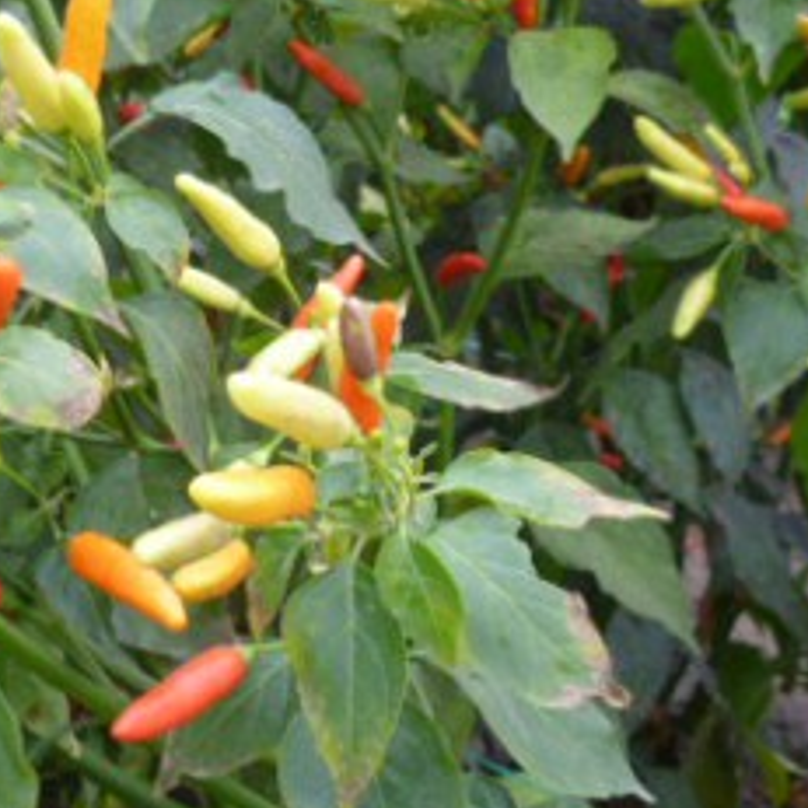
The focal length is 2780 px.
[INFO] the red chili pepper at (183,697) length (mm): 37
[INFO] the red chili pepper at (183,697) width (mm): 12
